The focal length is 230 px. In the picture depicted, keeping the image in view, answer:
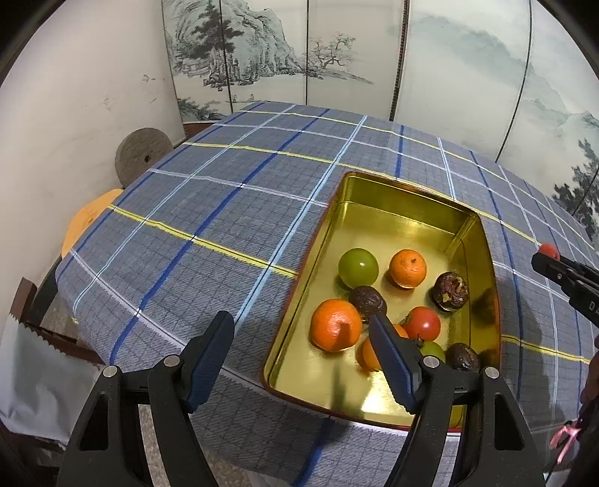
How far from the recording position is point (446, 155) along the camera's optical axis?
41.0cm

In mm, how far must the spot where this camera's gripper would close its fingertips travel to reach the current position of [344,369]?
75

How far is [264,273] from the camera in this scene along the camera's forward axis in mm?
222

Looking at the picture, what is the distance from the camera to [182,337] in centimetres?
17.8

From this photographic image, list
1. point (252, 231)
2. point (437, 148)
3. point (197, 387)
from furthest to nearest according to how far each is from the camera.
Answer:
point (437, 148)
point (252, 231)
point (197, 387)

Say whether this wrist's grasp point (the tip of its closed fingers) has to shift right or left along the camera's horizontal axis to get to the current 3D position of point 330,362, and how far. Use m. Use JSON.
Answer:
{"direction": "right", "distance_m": 0.024}

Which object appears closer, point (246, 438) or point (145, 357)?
point (246, 438)

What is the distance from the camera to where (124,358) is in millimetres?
157

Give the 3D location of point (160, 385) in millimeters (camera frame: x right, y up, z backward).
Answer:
(-47, -44, -57)

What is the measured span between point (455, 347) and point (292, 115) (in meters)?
0.570

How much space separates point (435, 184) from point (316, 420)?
37.5cm

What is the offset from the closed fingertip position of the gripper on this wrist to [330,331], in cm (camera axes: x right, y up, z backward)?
(2.2, -2.1, -2.5)

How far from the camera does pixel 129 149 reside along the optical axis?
1038 millimetres

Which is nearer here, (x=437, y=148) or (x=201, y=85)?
(x=437, y=148)

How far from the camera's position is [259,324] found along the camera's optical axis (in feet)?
0.624

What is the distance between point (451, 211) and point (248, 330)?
260mm

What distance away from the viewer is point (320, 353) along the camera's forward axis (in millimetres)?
173

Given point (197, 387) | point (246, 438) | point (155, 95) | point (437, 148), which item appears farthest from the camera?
point (155, 95)

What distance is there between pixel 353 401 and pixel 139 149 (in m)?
1.646

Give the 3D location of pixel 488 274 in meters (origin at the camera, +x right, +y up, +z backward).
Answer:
(0.185, -0.020, -0.170)

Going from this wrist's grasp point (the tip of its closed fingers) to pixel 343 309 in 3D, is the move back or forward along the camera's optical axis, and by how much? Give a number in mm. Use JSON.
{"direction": "forward", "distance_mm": 32}

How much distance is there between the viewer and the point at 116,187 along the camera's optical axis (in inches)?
43.69

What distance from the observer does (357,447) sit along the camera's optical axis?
124 mm

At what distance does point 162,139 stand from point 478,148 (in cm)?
181.1

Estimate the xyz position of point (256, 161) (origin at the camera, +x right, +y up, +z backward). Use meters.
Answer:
(-0.073, 0.153, -0.354)

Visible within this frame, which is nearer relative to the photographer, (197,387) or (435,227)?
(197,387)

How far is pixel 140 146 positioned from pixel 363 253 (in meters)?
1.583
